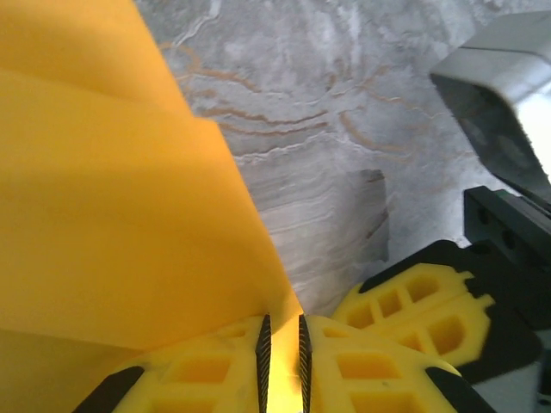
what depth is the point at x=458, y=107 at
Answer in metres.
0.091 metres

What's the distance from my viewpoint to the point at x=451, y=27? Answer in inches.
5.6 inches

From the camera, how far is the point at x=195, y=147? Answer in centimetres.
7.4 centimetres

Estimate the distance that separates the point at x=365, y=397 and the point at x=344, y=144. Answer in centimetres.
7.6 centimetres

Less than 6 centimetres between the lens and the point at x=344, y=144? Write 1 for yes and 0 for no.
0

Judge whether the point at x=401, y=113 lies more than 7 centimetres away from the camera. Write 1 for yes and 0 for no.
1

